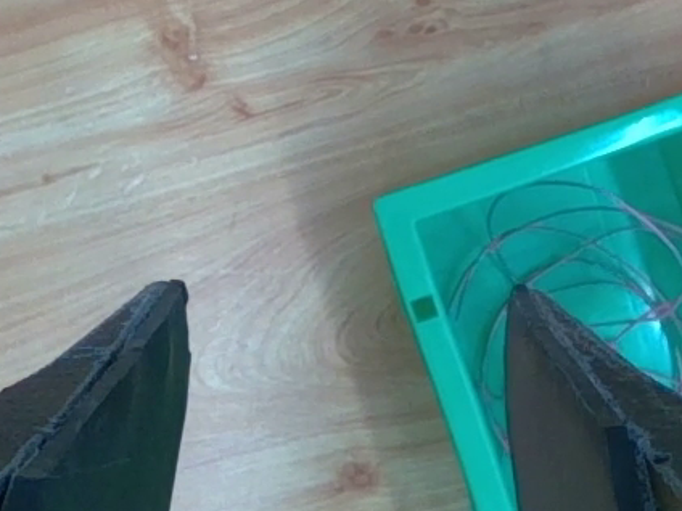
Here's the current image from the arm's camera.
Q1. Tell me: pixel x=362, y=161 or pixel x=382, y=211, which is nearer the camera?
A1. Pixel x=382, y=211, I think.

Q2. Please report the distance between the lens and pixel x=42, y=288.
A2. Close to 0.389m.

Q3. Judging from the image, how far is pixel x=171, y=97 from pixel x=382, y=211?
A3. Looks like 0.118m.

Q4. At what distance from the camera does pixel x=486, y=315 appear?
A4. About 0.384m from the camera.

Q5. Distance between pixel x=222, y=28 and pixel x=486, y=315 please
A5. Roughly 0.144m in a straight line.

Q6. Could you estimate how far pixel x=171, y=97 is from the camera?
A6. Estimated at 0.387m.

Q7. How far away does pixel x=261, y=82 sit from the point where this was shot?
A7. I'd say 0.386m.

